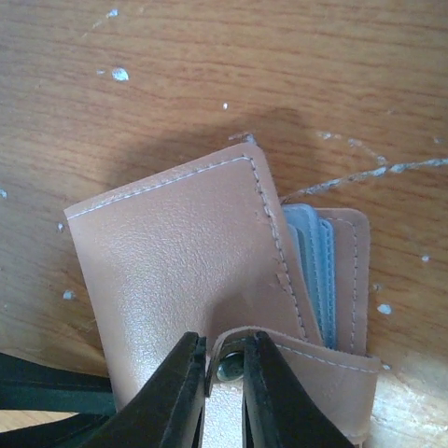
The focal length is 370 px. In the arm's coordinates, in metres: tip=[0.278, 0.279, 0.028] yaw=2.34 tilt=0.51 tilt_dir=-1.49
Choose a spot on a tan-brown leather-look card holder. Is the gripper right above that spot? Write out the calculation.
Tan-brown leather-look card holder: at (185, 249)
Spot straight below the gripper: (229, 346)
Offset right in the image ≈ -0.015 m
Offset up in the image ≈ 0.024 m
Image right, in the arm's axes = (cos(yaw), sin(yaw)) = (cos(2.34), sin(2.34)) = (-0.696, 0.718)
Image up, in the arm's axes = (-sin(yaw), cos(yaw)) = (-0.718, -0.696)
Move = offset right × image right + offset up × image up = -0.015 × (-0.696, 0.718) + 0.024 × (-0.718, -0.696) = (-0.007, -0.027) m
Goal = tip + move = (0.278, 0.279) + (-0.007, -0.027) = (0.271, 0.252) m
Distance to move = √((-0.007)² + (-0.027)²) = 0.028 m
Lined up (within 0.02 m)? 0.028 ≥ 0.02, so no
